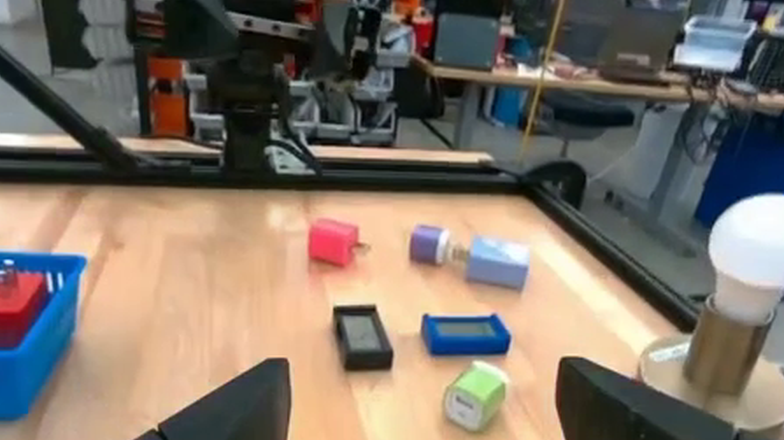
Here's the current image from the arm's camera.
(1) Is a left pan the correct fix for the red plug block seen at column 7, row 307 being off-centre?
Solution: yes
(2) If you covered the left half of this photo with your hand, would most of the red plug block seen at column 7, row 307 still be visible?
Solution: no
